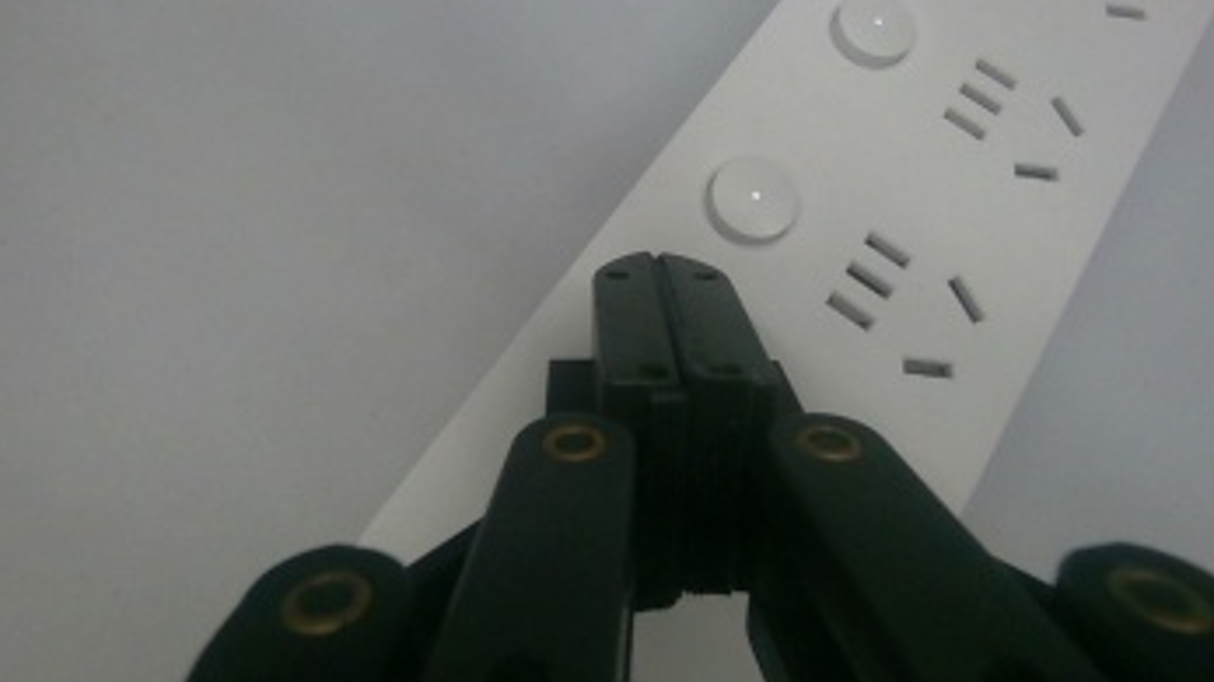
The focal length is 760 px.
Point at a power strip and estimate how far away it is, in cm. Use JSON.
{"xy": [953, 187], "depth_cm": 13.1}
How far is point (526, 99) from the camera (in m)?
0.17
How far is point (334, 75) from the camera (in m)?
0.16
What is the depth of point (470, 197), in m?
0.16
